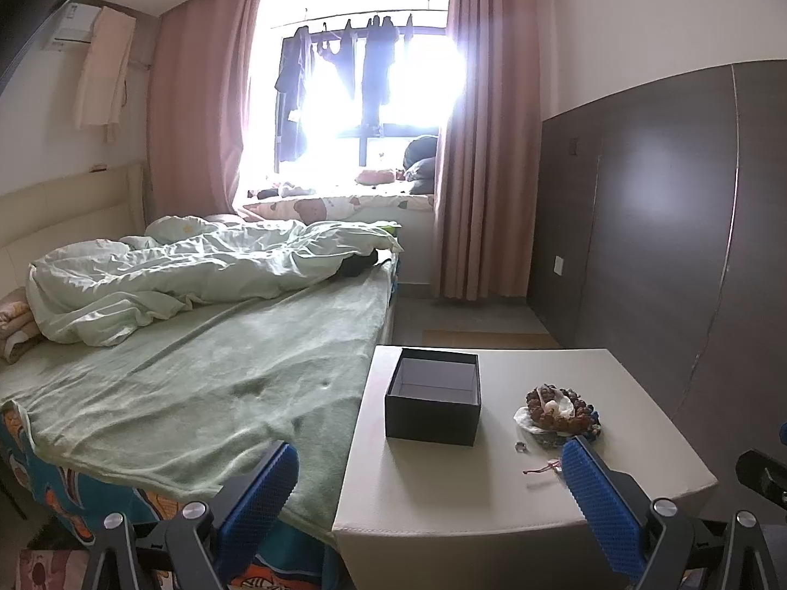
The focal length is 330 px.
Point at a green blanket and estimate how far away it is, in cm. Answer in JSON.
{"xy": [176, 409], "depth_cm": 37.5}
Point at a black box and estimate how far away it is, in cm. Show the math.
Location: (432, 397)
Endpoints: (387, 390), (480, 401)
Size in the image = √((480 − 387)² + (401 − 390)²) = 94 px
True size ≈ 10.9 cm
Distance = focal length × true size ÷ size in the image = 330 × 10.9 ÷ 94 = 38.3 cm
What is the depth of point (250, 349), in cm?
54.6
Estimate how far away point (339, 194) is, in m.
1.900
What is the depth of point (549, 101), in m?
1.504
